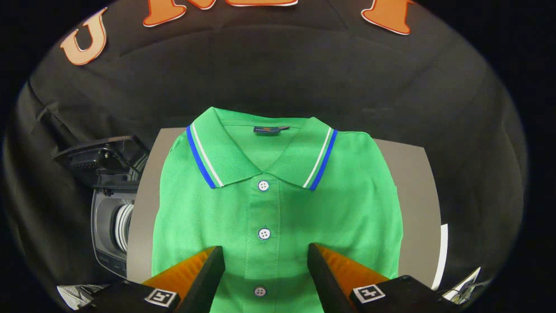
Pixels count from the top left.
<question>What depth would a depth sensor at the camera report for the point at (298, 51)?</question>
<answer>16.0in</answer>
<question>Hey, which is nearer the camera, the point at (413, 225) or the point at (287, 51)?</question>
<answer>The point at (413, 225)</answer>
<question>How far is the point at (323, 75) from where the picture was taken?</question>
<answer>19.0in</answer>
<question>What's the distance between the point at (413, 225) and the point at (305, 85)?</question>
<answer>19.5in</answer>
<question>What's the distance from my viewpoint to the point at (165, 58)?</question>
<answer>14.6in</answer>
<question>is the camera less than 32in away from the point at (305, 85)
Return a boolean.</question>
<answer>True</answer>
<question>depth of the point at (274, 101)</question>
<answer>23.0in</answer>
